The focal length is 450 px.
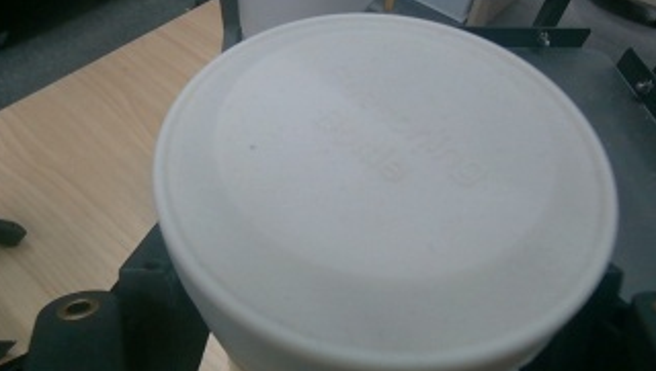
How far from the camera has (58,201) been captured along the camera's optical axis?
1.211ft

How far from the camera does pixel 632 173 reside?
274 mm

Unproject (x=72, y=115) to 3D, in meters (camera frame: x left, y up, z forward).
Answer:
(0.254, 0.070, 0.432)

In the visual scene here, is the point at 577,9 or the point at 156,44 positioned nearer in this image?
the point at 156,44

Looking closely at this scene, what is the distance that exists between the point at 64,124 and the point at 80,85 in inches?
2.30

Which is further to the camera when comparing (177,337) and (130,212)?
(130,212)

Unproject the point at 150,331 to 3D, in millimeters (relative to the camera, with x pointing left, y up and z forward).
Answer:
(29, -24, 70)

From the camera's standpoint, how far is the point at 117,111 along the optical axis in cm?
43.9

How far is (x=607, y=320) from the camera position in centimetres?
7.1

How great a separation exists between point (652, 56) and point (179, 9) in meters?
1.747

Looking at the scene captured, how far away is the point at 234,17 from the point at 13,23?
61.25 inches

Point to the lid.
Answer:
(386, 191)

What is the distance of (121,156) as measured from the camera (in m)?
0.404

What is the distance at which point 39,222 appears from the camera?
355 millimetres

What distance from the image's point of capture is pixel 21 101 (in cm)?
43.7

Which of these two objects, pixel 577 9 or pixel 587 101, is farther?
pixel 577 9

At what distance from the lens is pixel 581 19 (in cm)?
179.8

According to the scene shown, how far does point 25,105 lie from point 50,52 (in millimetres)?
1252
